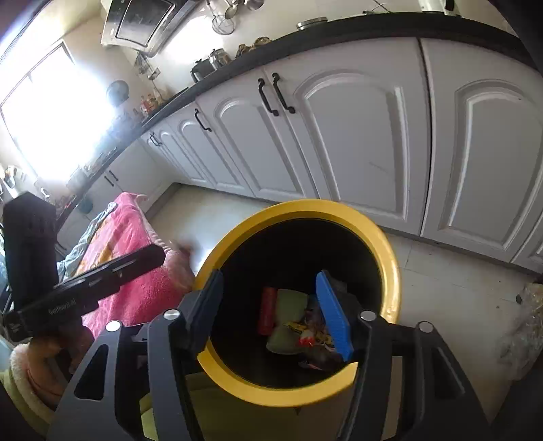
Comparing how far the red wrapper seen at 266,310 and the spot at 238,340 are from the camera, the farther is the red wrapper seen at 266,310.
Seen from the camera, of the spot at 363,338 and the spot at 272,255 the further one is the spot at 272,255.
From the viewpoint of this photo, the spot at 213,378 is 17.9 centimetres away.
